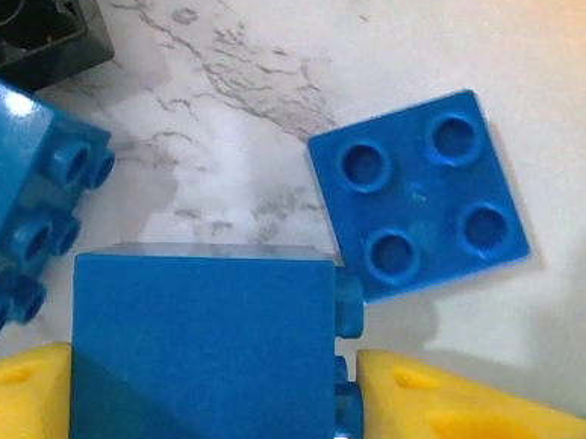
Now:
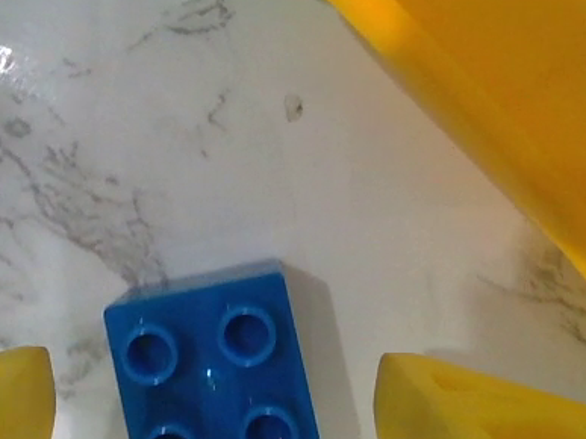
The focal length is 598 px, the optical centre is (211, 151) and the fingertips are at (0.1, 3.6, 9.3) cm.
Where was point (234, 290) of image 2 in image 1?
[432, 105]
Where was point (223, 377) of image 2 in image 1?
[429, 188]
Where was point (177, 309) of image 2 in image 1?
[378, 131]
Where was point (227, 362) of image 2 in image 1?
[437, 167]
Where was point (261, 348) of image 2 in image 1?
[469, 149]
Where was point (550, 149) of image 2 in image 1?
out of view
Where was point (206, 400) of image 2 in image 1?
[416, 210]
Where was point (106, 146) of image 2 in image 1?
[270, 22]
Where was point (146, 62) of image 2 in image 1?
out of view
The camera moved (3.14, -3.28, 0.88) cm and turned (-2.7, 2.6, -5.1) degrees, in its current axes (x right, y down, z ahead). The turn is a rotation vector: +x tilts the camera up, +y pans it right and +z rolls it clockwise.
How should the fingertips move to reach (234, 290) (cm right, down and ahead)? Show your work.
Match in image 1: (432, 105)
Lens distortion: small
Corrected for the turn = (432, 105) rotated by (2.7, -2.6, 5.1) degrees = (407, 96)
Parallax in y = 96 - 290 = -194 px
Pixels from centre = 96 - 151 = -55 px
Depth = (focal length × move down - pixels from centre × move ahead) / parallax = (598 × (-3.28) - (-55) × 0.88) / (-194) = (-1961.44 - (-48.4)) / (-194) = -1913.04 / (-194) = 9.9 cm
Right of the camera = (x - centre x) × depth / focal length = (234 - 211) × 9.9 / 598 = 0.4 cm
Down from the camera = (y - centre y) × depth / focal length = (290 - 151) × 9.9 / 598 = 2.3 cm
From the fingertips = (right, down, depth) - fingertips = (0.4, 2.3, 9.9) - (0.1, 3.6, 9.3) = (0.3, -1.3, 0.6) cm
If I closed now, would that point be between the fingertips? maybe
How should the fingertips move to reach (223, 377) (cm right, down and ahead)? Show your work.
Match in image 1: (429, 188)
Lens distortion: small
Corrected for the turn = (429, 188) rotated by (2.7, -2.6, 5.1) degrees = (395, 177)
Parallax in y = 177 - 377 = -200 px
Pixels from centre = 177 - 151 = 26 px
Depth = (focal length × move down - pixels from centre × move ahead) / parallax = (598 × (-3.28) - 26 × 0.88) / (-200) = (-1961.44 - 22.88) / (-200) = -1984.32 / (-200) = 9.9 cm
Right of the camera = (x - centre x) × depth / focal length = (223 - 211) × 9.9 / 598 = 0.2 cm
Down from the camera = (y - centre y) × depth / focal length = (377 - 151) × 9.9 / 598 = 3.7 cm
From the fingertips = (right, down, depth) - fingertips = (0.2, 3.7, 9.9) - (0.1, 3.6, 9.3) = (0.1, 0.1, 0.6) cm
If I closed now, would that point be between the fingertips? yes
